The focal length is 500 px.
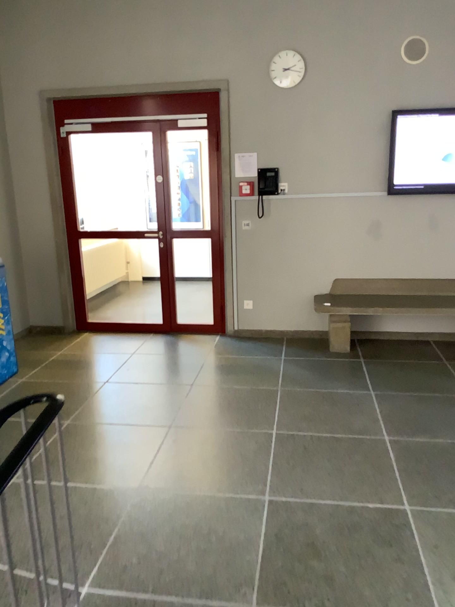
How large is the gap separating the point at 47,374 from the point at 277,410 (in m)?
2.00

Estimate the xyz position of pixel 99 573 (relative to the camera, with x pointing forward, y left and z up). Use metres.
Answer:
(2.08, 0.53, -1.15)

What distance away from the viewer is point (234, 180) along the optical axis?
4.84 meters

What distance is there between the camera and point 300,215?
15.8 feet

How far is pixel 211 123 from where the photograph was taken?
4.75 m

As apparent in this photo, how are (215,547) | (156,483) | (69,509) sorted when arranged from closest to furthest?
1. (215,547)
2. (69,509)
3. (156,483)

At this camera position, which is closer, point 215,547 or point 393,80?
point 215,547

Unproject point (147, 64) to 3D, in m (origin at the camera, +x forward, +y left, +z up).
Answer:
(4.75, 0.76, 2.22)

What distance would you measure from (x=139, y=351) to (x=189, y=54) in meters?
2.81

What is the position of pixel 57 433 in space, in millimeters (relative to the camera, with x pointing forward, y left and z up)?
(2938, 999, -807)

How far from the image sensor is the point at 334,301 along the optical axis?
15.7 ft

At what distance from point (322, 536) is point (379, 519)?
0.31 metres

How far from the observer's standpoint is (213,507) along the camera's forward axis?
2.49 meters

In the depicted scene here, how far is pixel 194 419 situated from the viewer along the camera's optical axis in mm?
3387

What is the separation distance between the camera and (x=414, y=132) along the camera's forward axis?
14.6ft

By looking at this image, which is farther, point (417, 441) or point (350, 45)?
point (350, 45)

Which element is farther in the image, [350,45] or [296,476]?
[350,45]

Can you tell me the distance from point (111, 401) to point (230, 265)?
6.20 ft

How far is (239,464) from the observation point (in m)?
2.85

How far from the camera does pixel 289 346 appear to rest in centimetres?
480

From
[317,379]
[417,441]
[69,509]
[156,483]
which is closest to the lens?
[69,509]

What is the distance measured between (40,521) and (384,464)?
1822 millimetres

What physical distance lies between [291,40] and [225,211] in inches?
64.4
